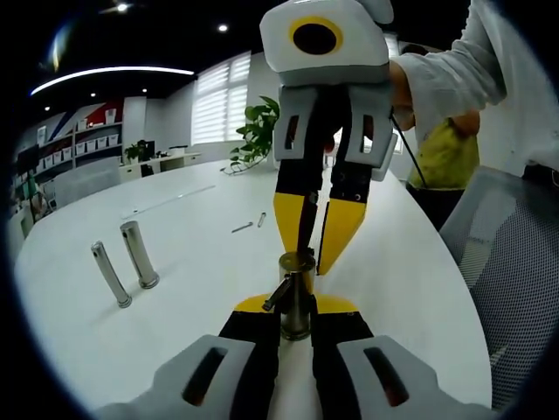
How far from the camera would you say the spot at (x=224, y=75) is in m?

2.675 metres

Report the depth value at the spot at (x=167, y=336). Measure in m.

0.089 metres

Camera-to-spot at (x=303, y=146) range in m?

0.110 metres

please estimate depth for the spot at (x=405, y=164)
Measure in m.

1.888 metres

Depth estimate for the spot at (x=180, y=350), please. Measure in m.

0.082 metres

